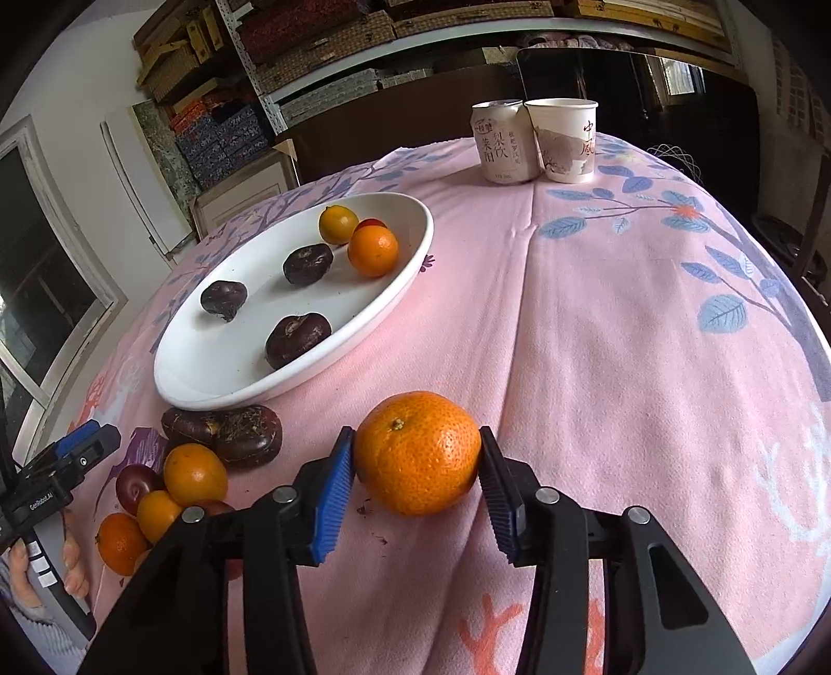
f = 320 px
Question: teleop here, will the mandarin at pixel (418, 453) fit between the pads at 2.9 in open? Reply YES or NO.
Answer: YES

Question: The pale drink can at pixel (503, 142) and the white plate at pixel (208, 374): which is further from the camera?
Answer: The pale drink can

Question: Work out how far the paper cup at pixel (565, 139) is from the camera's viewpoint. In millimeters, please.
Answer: 222 mm

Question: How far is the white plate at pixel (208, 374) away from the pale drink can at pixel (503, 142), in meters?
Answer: 0.335 m

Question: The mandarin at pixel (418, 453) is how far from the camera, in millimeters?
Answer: 94 mm

